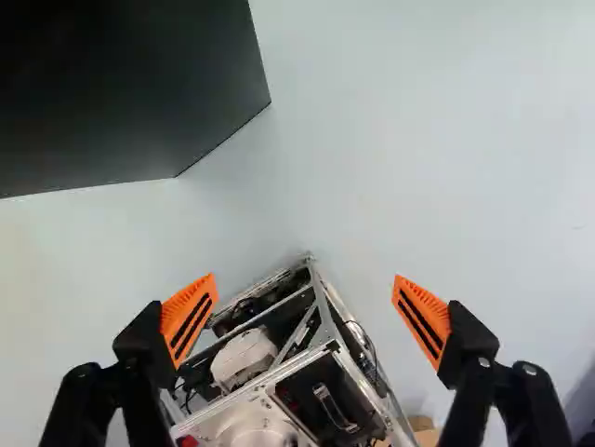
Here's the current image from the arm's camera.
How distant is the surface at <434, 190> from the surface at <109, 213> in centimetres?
130.9 centimeters

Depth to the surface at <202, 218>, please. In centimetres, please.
88.8 centimeters

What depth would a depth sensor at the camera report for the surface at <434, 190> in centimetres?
93.7 centimeters

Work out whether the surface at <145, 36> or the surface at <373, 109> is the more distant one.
the surface at <373, 109>

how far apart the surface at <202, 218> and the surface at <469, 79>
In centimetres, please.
116.1 centimeters

